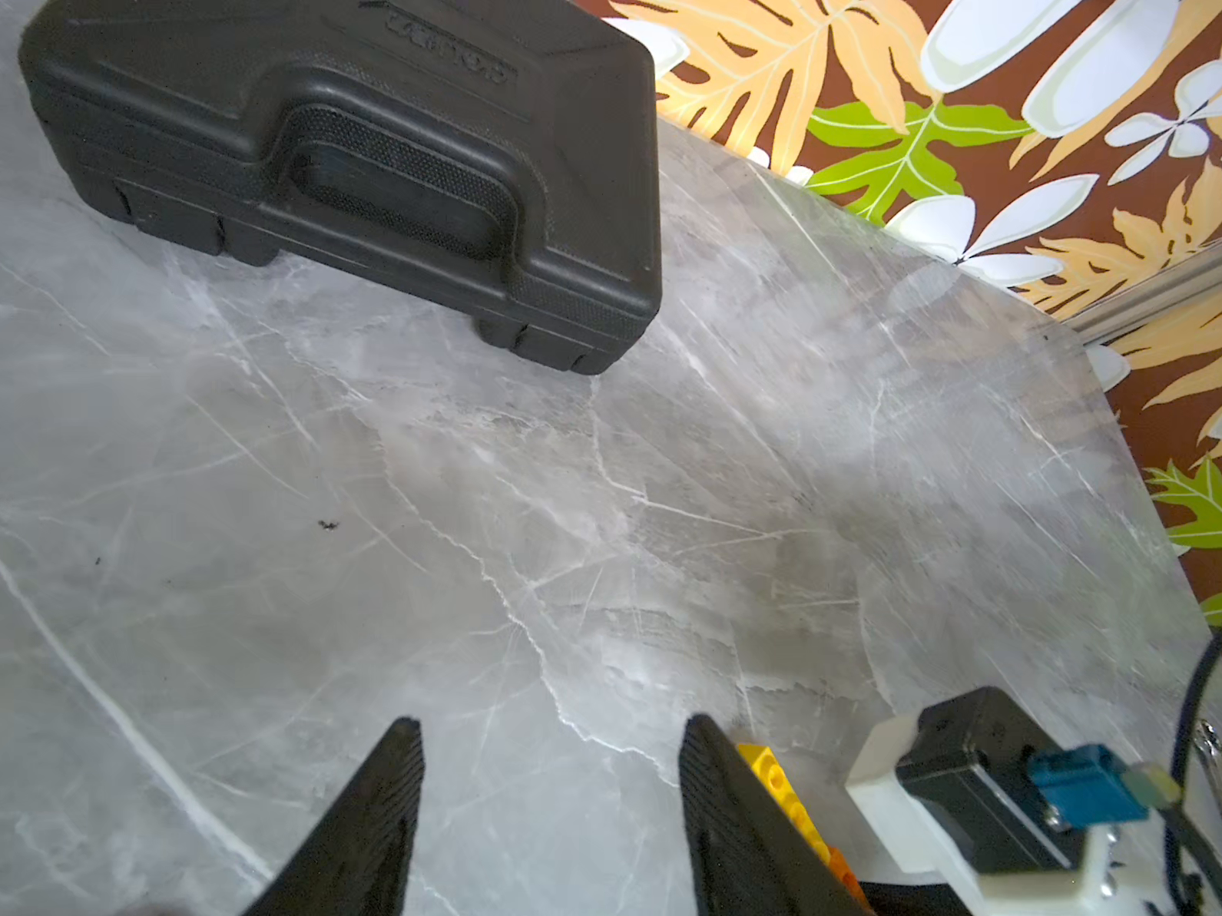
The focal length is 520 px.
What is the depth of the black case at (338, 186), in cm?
20.9
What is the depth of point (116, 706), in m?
0.157
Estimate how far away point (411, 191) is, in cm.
21.5
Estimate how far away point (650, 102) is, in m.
0.277
